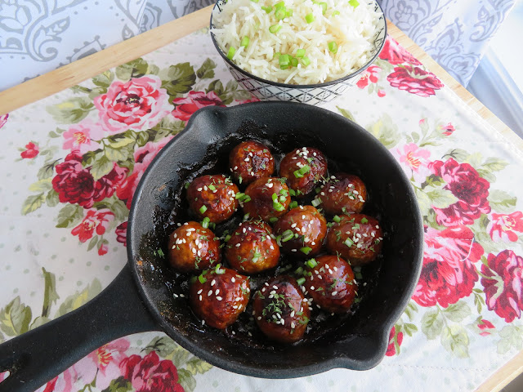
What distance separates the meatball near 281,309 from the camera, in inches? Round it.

14 in

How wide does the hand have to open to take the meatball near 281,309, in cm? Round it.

3 cm

